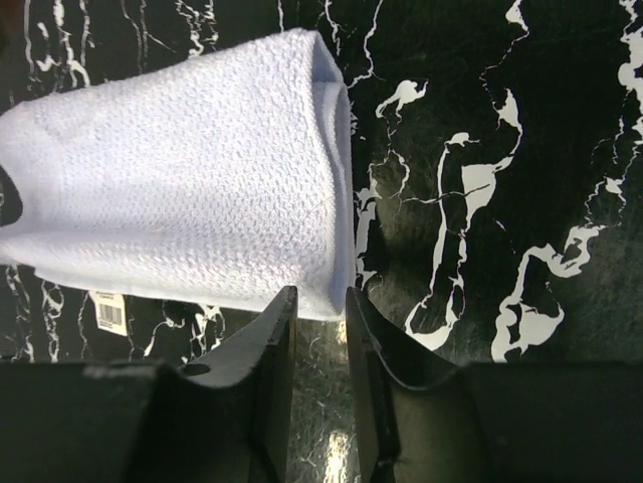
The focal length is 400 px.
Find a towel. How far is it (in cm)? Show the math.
Position in the image: (191, 181)
Opposite edges: (177, 65), (177, 299)
Size in pixels = 299 - 65 = 234 px
Physical size ≈ 11.5 cm
Depth = focal length * physical size / size in pixels = 400 * 11.5 / 234 = 19.7 cm
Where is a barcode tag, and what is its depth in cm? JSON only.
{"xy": [111, 304], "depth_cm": 27.3}
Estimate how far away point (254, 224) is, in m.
0.178
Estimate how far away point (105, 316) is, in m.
0.279
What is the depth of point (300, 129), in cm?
16.2
